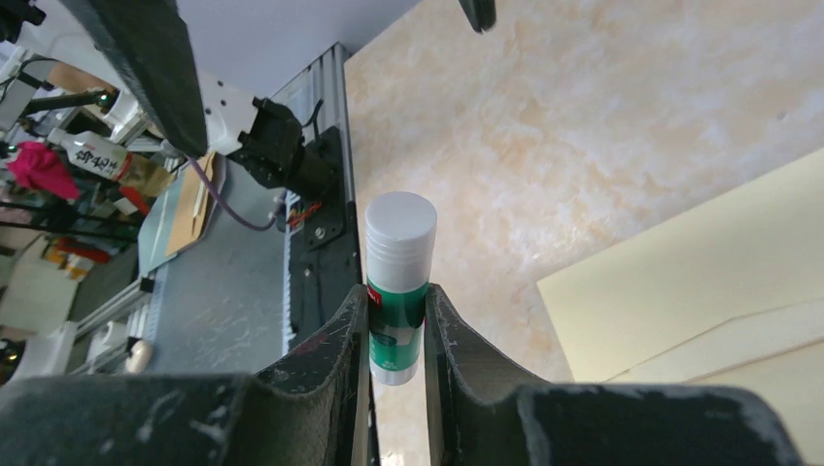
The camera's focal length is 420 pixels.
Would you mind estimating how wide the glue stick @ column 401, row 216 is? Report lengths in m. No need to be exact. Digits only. 0.02
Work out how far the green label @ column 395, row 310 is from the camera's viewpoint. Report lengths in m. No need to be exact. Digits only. 0.13
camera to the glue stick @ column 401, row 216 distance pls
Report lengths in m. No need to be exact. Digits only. 0.11
